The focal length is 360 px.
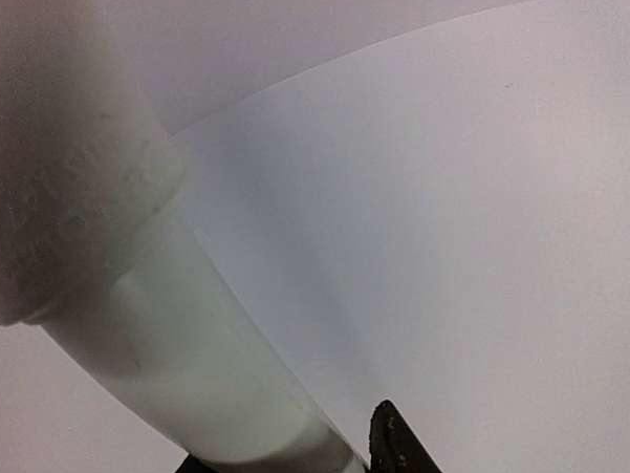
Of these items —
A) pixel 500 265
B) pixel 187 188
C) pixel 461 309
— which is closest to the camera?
pixel 500 265

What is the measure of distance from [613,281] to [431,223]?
0.31 m

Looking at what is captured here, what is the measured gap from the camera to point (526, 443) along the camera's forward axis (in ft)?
1.82

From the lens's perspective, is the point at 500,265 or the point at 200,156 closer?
the point at 500,265

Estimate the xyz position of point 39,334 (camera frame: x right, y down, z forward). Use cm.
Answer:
(-32.0, 11.4, 31.8)

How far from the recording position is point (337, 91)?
43.0cm

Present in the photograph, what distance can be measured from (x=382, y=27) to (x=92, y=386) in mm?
562

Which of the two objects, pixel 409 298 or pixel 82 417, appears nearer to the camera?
pixel 82 417

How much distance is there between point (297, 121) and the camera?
0.46 meters

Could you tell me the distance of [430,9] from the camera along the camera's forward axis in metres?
0.34

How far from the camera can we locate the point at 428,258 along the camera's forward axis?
478mm

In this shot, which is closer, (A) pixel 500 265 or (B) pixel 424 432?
(A) pixel 500 265

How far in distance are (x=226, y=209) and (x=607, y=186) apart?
556mm

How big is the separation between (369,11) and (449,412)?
63.8 cm

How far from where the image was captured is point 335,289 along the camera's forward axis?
1.744 feet

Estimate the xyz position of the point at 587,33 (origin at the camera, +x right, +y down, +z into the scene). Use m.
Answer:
(0.347, -0.257, 0.310)

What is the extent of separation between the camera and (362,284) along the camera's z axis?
20.37 inches

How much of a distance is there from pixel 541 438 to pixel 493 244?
18.20 inches

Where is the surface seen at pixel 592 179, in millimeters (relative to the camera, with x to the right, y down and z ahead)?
(373, -75, 375)

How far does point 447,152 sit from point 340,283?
0.793 ft

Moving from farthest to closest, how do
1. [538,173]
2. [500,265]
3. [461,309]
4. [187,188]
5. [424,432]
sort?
[424,432], [187,188], [461,309], [500,265], [538,173]

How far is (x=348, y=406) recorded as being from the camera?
0.61 m

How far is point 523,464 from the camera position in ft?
1.89
